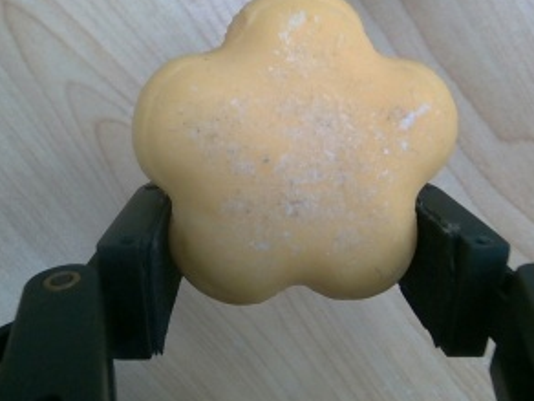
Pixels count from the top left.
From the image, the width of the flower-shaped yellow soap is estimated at 2.3 inches.
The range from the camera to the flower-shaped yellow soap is 2.7 inches.
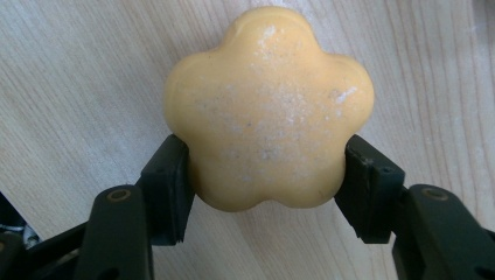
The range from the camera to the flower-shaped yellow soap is 2.7 inches.
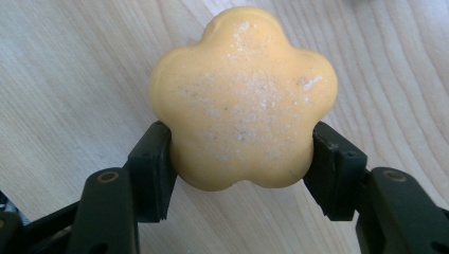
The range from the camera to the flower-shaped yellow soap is 2.7 inches.
